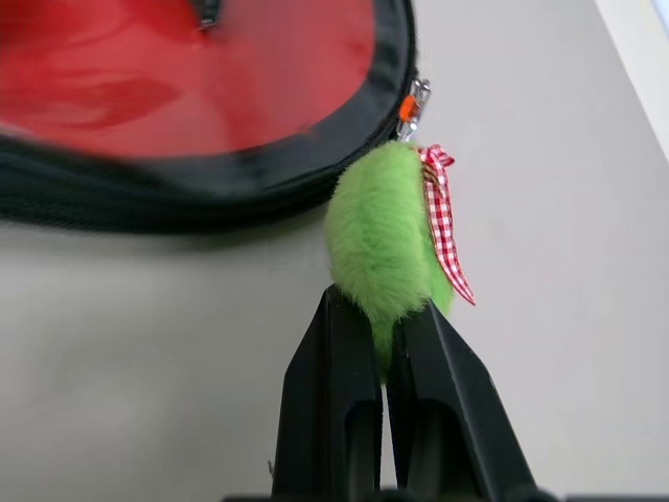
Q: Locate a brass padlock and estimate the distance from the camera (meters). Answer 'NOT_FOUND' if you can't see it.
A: NOT_FOUND
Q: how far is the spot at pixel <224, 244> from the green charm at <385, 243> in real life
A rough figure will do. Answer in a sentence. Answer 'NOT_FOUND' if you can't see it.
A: The segment joining the green charm at <385, 243> and the spot at pixel <224, 244> has a length of 0.07 m.
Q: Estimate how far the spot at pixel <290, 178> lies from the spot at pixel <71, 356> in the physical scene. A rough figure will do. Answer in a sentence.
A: distance from the spot at pixel <71, 356> to the spot at pixel <290, 178> is roughly 0.08 m
